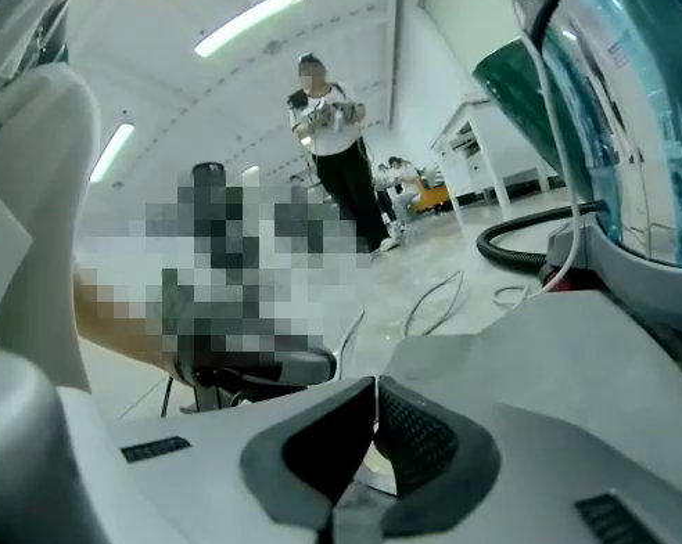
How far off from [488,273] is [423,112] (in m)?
3.454

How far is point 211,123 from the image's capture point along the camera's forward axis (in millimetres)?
2865

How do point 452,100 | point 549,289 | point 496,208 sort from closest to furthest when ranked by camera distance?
point 549,289 < point 496,208 < point 452,100

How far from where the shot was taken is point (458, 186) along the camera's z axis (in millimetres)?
1672

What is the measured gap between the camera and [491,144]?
3.431 feet

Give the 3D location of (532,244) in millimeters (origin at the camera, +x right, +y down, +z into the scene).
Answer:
(470, -73, 385)

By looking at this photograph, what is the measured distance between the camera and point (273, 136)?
4006mm

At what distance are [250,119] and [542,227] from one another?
174.79 inches

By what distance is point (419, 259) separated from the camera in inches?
29.33

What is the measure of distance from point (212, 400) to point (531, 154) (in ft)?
6.260

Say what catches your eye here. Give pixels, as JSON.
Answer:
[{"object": "person", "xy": [331, 144]}]

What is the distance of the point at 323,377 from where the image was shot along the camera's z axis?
0.171 meters

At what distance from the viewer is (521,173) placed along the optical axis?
46.99 inches

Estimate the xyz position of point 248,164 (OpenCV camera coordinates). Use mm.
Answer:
(-2221, -2504, 4567)

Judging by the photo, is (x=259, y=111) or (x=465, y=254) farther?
(x=259, y=111)

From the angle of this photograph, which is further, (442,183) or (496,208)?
(442,183)

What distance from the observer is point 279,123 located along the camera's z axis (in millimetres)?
3727

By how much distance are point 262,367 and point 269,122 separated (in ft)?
15.400
